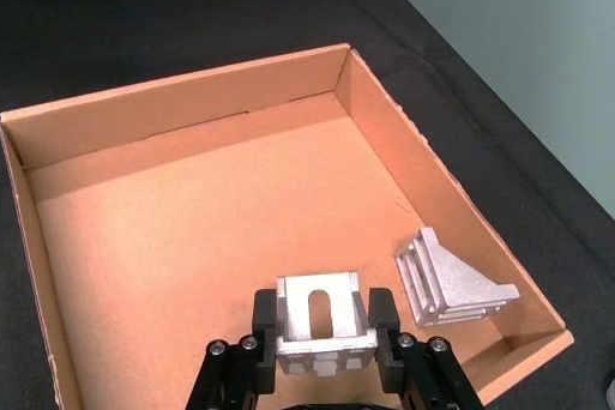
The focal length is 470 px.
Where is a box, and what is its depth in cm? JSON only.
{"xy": [170, 194], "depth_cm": 25.4}
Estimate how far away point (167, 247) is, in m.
0.236
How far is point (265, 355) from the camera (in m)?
0.138
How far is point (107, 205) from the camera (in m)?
0.243
